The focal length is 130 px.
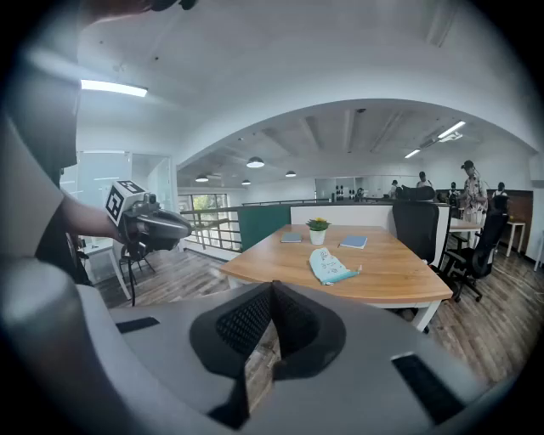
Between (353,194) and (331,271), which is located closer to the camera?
(331,271)

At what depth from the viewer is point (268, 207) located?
1535 mm

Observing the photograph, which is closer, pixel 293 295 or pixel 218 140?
pixel 293 295

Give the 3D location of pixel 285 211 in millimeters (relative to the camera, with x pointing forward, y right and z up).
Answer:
(1474, 143, 74)

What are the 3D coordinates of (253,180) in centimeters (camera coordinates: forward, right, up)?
(630.7, -96.6, 191.6)

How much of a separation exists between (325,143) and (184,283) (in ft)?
19.314

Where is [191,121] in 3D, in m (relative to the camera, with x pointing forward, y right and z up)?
(2.070, -1.718, 2.046)

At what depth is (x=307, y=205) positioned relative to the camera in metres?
1.363

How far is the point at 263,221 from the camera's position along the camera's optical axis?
155.4cm

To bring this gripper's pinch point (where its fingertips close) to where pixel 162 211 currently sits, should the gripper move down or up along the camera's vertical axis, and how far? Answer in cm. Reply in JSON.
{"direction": "up", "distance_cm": 6.9}

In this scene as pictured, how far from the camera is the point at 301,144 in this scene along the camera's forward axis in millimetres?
4577

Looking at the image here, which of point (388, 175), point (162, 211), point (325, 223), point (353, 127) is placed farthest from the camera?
point (388, 175)

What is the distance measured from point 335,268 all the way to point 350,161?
6191mm

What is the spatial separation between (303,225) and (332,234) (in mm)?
392

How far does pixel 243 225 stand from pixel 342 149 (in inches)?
213.99

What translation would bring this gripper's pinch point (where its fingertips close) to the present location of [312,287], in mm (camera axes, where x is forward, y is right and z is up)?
(306, 147, -193)

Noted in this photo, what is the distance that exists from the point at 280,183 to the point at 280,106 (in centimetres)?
505.1

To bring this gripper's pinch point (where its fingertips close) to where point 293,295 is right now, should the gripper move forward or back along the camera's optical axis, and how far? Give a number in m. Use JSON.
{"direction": "back", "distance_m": 0.024}

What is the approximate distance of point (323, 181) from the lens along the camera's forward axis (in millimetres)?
5928

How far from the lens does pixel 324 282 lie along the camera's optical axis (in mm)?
419

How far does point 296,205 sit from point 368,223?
2.557 feet

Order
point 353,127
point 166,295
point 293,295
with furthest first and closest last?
1. point 353,127
2. point 166,295
3. point 293,295

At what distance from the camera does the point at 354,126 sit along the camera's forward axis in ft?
10.664

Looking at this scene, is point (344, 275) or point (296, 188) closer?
point (344, 275)

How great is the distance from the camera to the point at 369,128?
3.205 metres

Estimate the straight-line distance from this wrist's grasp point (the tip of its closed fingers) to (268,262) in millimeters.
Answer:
544

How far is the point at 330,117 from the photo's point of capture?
3078 mm
